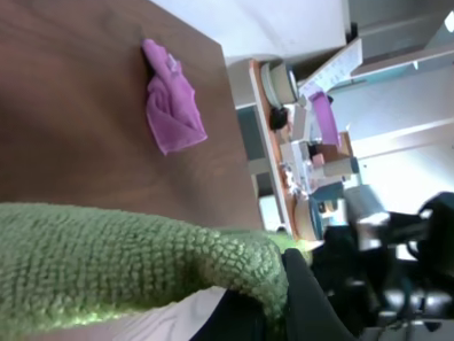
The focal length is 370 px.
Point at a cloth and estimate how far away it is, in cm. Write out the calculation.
Location: (172, 113)
Edge pixels: (153, 41), (183, 148)
Apparent size = √((183 − 153)² + (148 − 41)²) = 111 px
True size ≈ 18.8 cm
Distance from the camera = focal length × true size ÷ apparent size = 370 × 18.8 ÷ 111 = 62.7 cm
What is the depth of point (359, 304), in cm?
31.7
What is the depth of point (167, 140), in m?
0.61
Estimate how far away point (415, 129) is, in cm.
360.7
